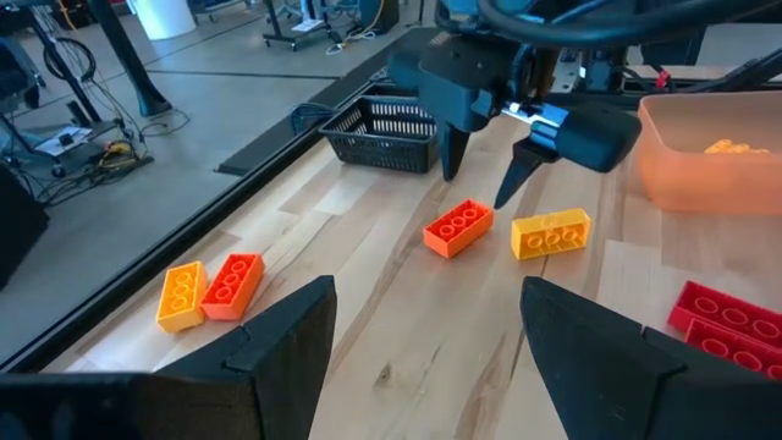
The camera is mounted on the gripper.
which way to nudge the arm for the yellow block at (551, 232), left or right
It's right for the yellow block at (551, 232).

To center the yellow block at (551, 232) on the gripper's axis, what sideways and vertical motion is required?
It's 13 cm right and 7 cm down in the gripper's frame.

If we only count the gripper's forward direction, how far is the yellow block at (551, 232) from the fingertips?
About 22 cm, forward only.

